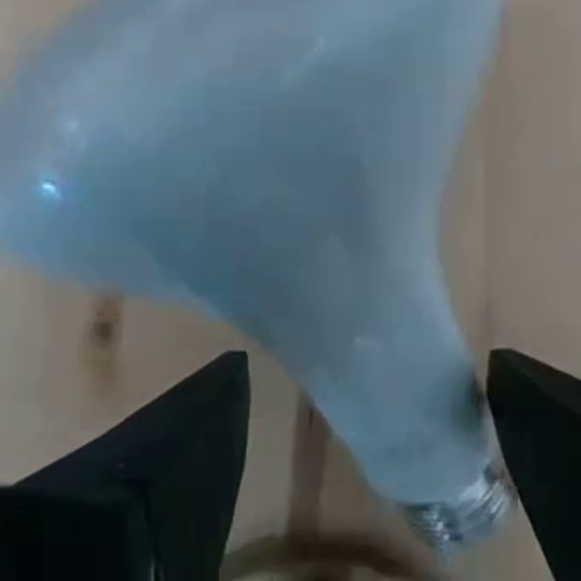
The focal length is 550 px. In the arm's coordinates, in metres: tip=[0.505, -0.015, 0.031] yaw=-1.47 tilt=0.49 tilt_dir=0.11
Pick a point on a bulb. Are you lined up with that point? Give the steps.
Bulb: pixel (209, 155)
Spot straight below the gripper: (362, 368)
Offset right in the picture ≈ -0.038 m
Offset up in the picture ≈ 0.052 m
Picture right, in the arm's axes = (cos(yaw), sin(yaw)) = (cos(-1.47), sin(-1.47)) = (0.101, -0.995)
Picture up, in the arm's axes = (-sin(yaw), cos(yaw)) = (0.995, 0.101)
Move = offset right * picture right + offset up * picture up = -0.038 * (0.101, -0.995) + 0.052 * (0.995, 0.101) = (0.048, 0.043) m
Target = tip + move = (0.505, -0.015) + (0.048, 0.043) = (0.553, 0.028) m
Distance to move = sqrt(0.048^2 + 0.043^2) = 0.064 m
Lined up (within 0.02 m)? 0.064 >= 0.02, so no
